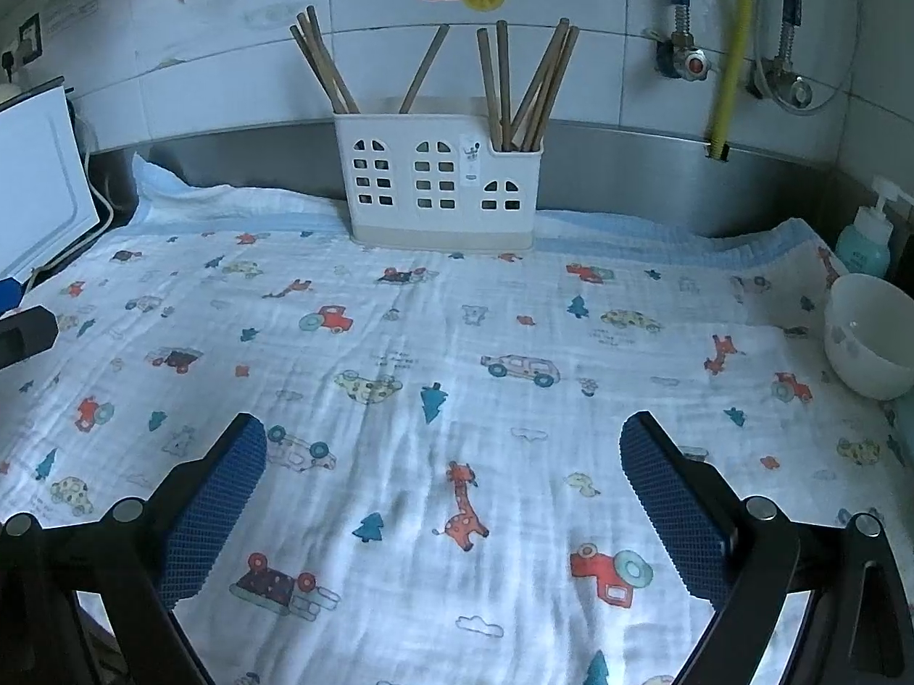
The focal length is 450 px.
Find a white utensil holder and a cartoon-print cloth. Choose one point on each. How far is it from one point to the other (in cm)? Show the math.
White utensil holder: pixel (427, 180), depth ~ 40.6 cm
Cartoon-print cloth: pixel (443, 556), depth ~ 19.8 cm
Difference in the image plane ~ 23.7 cm
Depth difference = 40.6 - 19.8 = 20.8 cm
Total distance = sqrt(difference in the image plane**2 + depth difference**2) = sqrt(23.7**2 + 20.8**2) = 31.5 cm
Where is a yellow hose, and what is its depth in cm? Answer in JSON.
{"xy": [713, 151], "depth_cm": 42.1}
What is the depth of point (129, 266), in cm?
45.4
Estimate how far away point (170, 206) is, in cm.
55.2
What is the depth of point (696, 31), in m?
0.367
